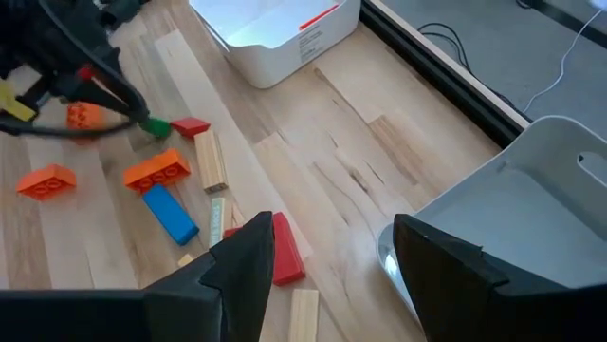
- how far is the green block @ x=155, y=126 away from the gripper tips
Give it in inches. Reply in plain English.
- The separation between the fingertips and the green block @ x=155, y=126 measures 13.9 inches.
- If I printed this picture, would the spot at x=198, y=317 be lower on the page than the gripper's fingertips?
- Yes.
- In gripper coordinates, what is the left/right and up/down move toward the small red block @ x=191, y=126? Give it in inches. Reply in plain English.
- In the gripper frame, pointing the fingers straight at the small red block @ x=191, y=126 calls for a shift of 6.2 inches to the left and 1.0 inches down.
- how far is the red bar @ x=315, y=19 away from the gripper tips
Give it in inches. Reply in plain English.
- The separation between the fingertips and the red bar @ x=315, y=19 measures 13.3 inches.
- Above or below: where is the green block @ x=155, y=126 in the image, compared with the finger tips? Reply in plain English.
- The green block @ x=155, y=126 appears above the finger tips in the image.
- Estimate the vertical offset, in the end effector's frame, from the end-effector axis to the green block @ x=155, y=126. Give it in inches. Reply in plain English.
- The gripper's vertical error to the green block @ x=155, y=126, expressed in its own frame, is 1.0 inches down.
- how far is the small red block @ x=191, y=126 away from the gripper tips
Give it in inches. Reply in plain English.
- The separation between the fingertips and the small red block @ x=191, y=126 measures 12.8 inches.
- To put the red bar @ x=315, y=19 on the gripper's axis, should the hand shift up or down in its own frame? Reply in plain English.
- To aim directly at the red bar @ x=315, y=19, the end effector must shift, in its own frame, up.
